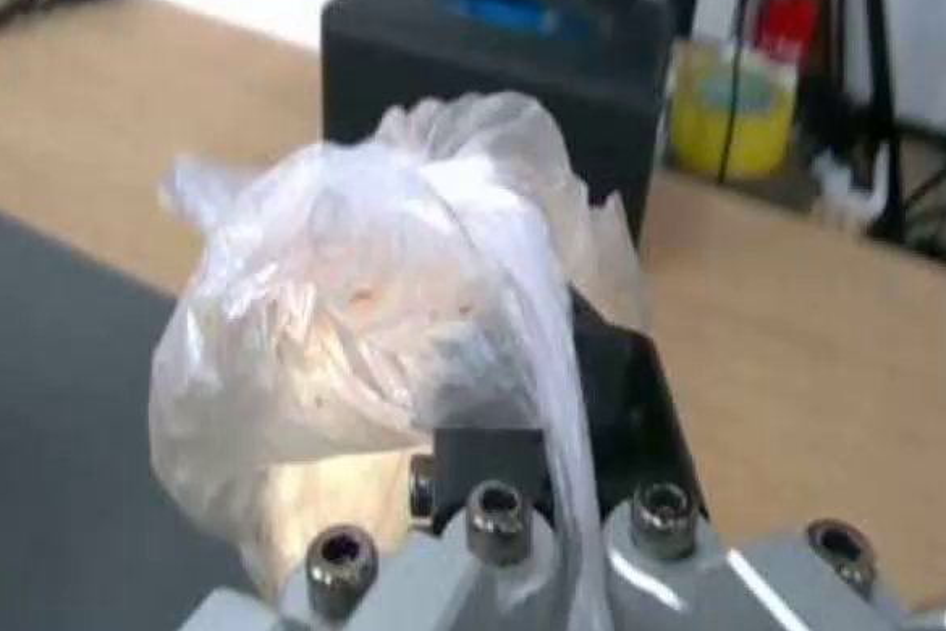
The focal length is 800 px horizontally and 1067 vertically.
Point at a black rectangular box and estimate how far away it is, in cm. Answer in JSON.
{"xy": [429, 23], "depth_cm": 46.4}
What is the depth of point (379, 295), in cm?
12.7
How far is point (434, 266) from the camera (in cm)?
12.4
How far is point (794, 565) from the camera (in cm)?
8.3
